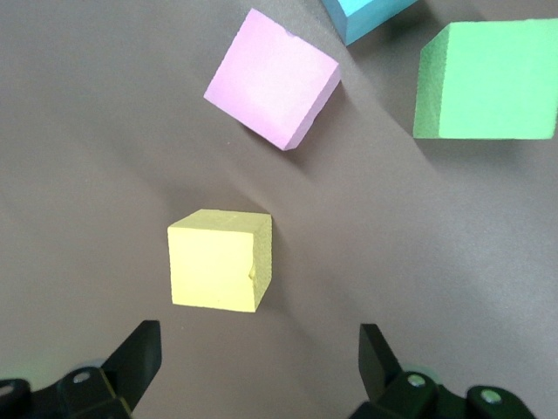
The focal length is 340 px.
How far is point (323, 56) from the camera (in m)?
0.195
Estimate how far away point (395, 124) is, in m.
0.250
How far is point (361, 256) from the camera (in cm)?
27.6
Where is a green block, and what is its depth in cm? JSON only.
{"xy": [486, 80], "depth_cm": 18.2}
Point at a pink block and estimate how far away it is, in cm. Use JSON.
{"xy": [272, 78], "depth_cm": 20.3}
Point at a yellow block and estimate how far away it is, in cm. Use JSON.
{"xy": [220, 259], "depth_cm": 23.4}
